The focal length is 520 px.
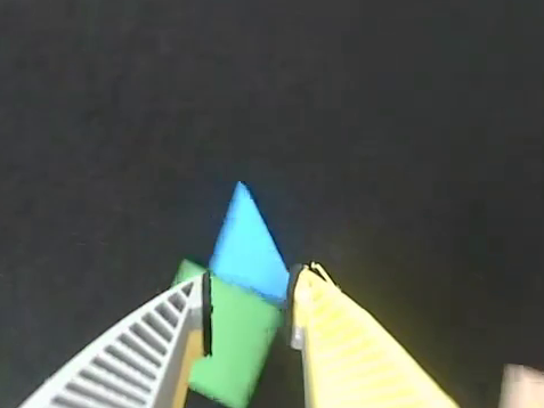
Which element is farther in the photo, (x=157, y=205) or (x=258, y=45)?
(x=258, y=45)

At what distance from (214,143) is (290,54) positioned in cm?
5.2

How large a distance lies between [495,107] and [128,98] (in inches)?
6.03

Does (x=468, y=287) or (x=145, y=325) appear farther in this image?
(x=468, y=287)

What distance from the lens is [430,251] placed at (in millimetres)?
205

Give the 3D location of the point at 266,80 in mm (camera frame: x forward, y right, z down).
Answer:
(212, -2, -50)

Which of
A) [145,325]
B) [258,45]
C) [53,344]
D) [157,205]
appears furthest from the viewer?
[258,45]

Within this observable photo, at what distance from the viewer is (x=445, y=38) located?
23.4 cm

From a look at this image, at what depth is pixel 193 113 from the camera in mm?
202

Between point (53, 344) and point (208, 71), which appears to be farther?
point (208, 71)

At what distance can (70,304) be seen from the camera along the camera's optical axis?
17.3 cm

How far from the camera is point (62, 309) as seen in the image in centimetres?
17.2

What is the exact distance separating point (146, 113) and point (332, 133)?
0.243 feet

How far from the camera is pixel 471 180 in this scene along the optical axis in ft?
0.711

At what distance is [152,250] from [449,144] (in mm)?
128

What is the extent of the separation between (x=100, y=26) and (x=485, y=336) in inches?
7.48

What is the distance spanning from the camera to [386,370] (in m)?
0.096

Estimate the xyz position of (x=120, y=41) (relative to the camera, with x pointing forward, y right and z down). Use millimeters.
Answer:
(204, -60, -64)

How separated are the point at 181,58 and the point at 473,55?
127 millimetres

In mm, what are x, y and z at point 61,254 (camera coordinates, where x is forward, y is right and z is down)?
(177, -74, 18)

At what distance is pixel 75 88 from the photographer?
0.195 m

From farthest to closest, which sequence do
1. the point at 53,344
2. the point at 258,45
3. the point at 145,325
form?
1. the point at 258,45
2. the point at 53,344
3. the point at 145,325

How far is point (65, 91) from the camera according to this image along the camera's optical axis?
194mm
